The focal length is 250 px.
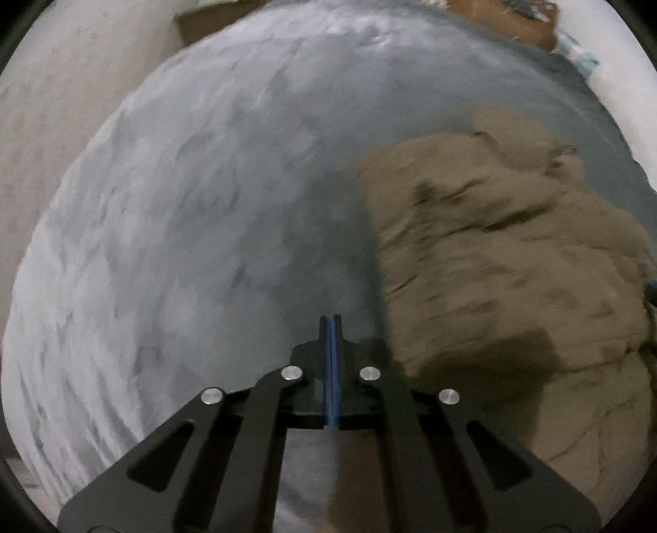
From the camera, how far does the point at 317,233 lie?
0.671 ft

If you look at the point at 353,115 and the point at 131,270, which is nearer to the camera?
the point at 131,270

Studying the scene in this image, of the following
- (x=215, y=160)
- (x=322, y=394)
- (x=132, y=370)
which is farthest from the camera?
(x=215, y=160)

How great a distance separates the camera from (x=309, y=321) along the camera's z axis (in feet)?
0.57

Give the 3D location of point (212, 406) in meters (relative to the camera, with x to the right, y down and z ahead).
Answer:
(-0.037, 0.045, 0.063)

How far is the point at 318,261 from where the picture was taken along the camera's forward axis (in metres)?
0.19

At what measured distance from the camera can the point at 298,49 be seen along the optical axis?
0.39m

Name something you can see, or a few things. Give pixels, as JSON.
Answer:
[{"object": "jacket", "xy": [492, 266]}]

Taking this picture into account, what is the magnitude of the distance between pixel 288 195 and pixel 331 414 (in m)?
0.19

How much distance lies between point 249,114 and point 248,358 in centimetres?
28.2

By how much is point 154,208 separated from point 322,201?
0.17 meters

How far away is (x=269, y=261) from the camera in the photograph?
0.626 feet

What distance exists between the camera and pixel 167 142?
0.834ft

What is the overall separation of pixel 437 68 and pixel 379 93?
27.7cm

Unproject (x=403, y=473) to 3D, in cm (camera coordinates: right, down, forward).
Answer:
(1.7, 4.9, 4.1)

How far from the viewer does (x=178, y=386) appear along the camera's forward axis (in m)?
0.14

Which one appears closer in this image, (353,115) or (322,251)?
(322,251)

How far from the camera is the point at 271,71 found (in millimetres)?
329
